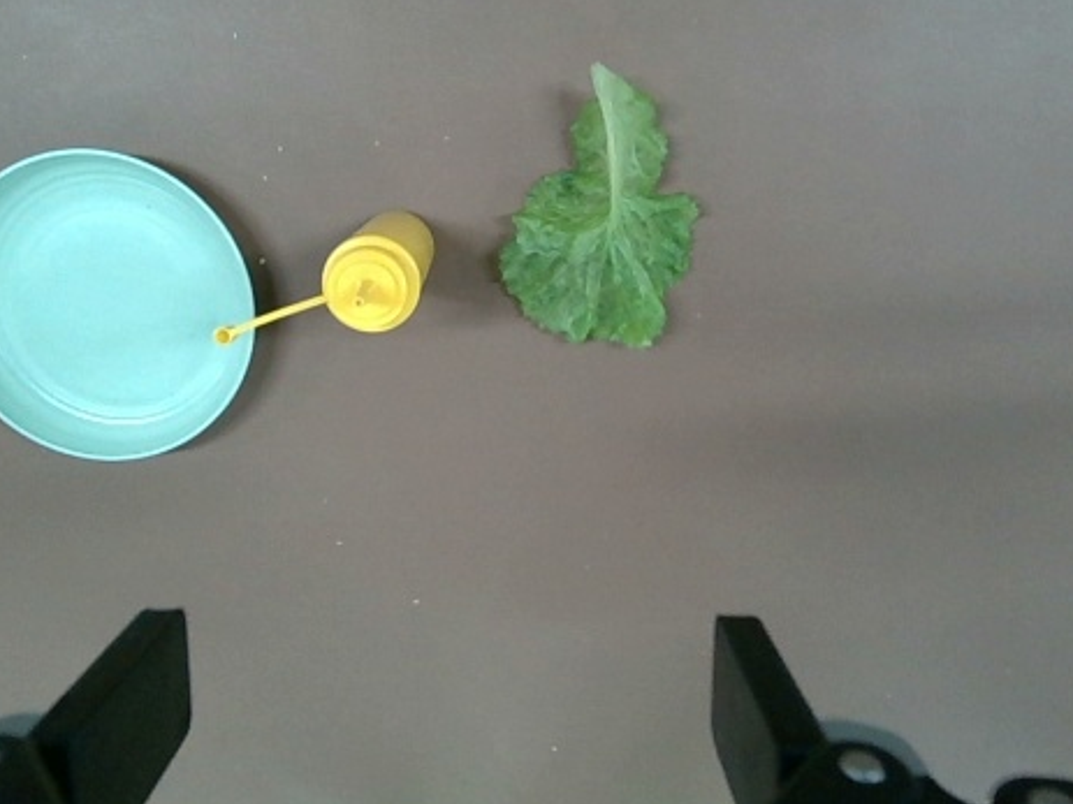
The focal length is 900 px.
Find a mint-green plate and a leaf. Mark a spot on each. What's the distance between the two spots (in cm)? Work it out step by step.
Mint-green plate: pixel (91, 276), depth: about 57.1 cm
Leaf: pixel (596, 253), depth: about 55.0 cm
Offset across the image: about 32.1 cm
Depth offset = 57.1 - 55.0 = 2.1 cm
Total distance = sqrt(offset across the image^2 + depth offset^2) = sqrt(32.1^2 + 2.1^2) = 32.2 cm
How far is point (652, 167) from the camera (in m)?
0.542
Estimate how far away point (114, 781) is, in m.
0.122
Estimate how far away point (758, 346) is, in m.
0.579
